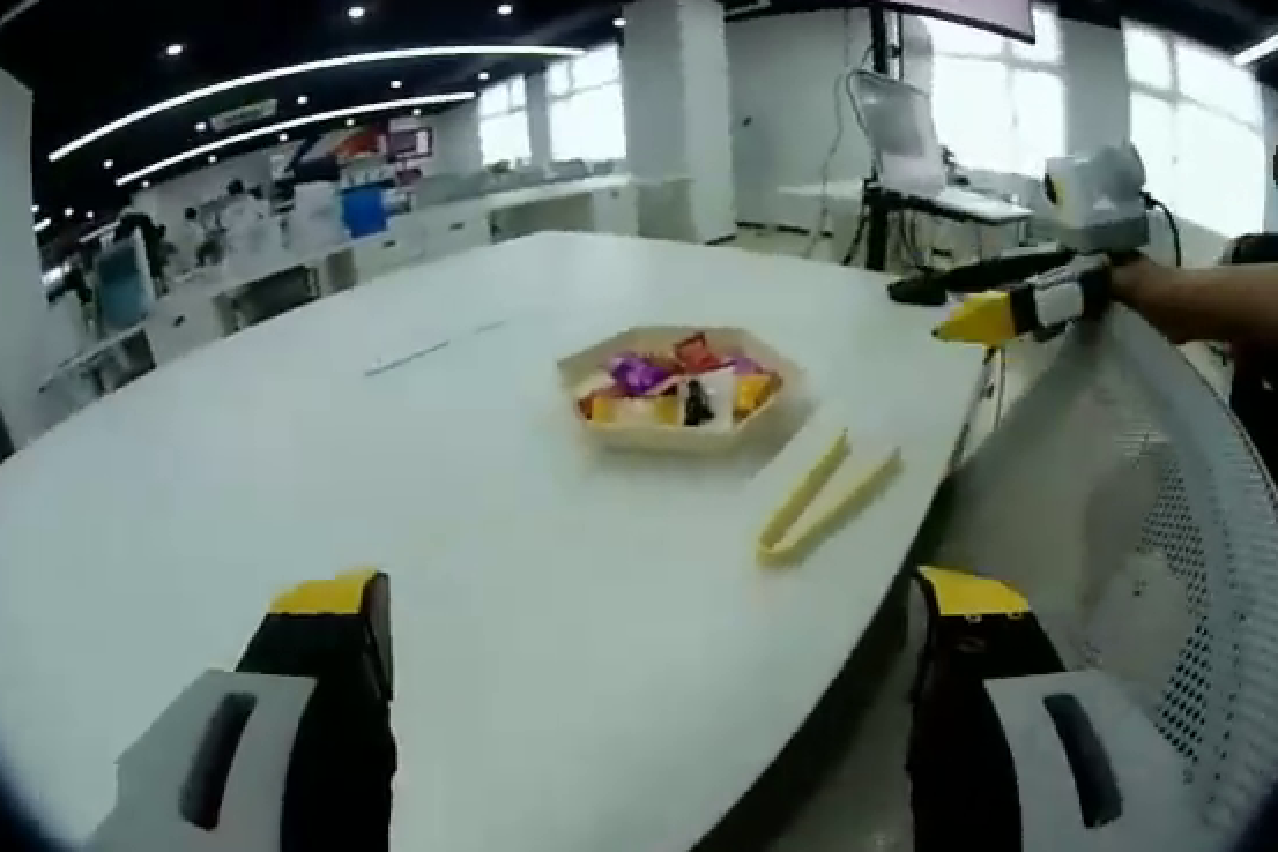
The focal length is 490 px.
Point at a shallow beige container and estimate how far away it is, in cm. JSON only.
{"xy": [680, 439], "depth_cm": 33.8}
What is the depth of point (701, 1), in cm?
359.4
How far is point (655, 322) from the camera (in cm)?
61.1
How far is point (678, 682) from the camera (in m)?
0.189
